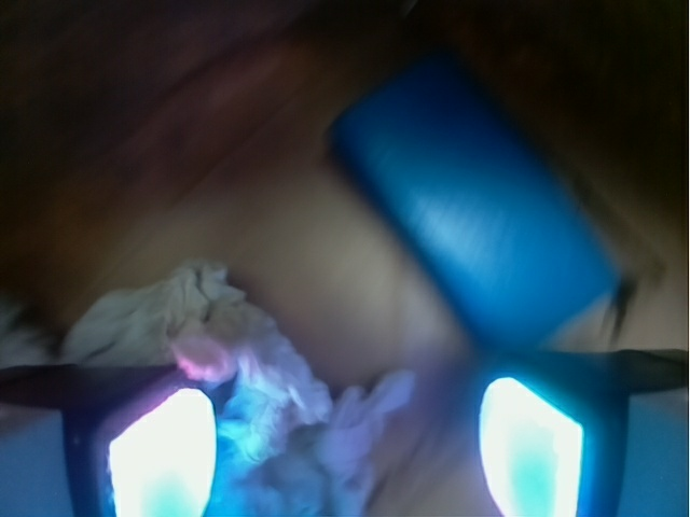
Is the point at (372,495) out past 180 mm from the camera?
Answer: No.
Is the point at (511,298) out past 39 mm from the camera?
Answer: Yes.
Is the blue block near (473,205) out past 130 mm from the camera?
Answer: No.
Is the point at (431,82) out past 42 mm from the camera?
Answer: Yes.
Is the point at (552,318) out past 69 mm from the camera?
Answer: Yes.
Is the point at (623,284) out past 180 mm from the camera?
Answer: No.
